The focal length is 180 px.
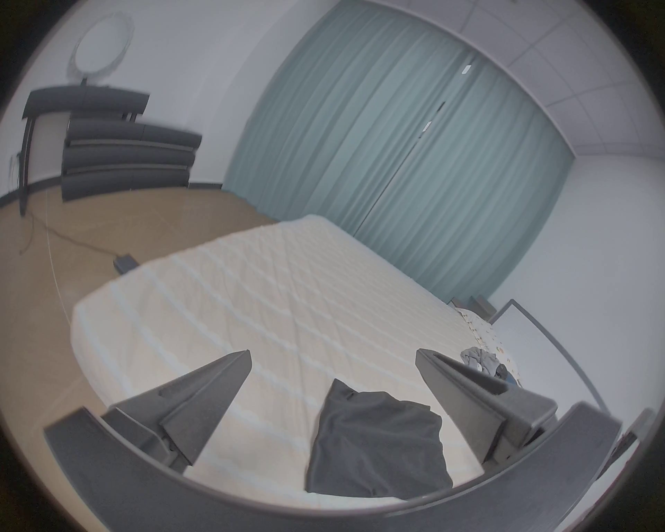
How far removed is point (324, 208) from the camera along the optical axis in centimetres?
167.1

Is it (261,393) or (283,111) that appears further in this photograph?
(283,111)

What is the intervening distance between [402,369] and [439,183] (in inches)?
62.50

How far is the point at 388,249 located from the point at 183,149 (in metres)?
2.141

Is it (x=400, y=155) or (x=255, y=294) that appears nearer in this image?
(x=255, y=294)

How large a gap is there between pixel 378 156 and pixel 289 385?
67.81 inches

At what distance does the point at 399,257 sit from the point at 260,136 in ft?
6.239

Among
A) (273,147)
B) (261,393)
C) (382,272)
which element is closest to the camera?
(261,393)

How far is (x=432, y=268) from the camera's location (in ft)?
5.386

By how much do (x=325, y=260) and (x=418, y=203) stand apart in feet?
3.985

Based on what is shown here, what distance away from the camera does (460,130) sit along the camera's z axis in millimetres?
1155

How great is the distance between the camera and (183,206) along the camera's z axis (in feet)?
3.836

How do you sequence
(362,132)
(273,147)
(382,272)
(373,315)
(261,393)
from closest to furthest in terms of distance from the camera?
(261,393) → (373,315) → (382,272) → (362,132) → (273,147)

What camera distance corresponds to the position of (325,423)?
22.0 centimetres

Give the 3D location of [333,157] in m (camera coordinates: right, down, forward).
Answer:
(0.017, -1.003, 1.502)

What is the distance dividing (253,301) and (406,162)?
5.415 ft

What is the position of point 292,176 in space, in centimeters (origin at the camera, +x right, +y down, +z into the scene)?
(-38.5, -88.6, 164.0)

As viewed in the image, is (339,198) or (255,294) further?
(339,198)

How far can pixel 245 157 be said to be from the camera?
65.32 inches

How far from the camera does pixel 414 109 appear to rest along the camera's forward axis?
3.907 feet

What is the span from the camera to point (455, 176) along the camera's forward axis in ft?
4.321

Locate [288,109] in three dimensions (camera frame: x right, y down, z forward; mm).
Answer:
(-429, -1558, 1404)

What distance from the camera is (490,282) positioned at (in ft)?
5.165
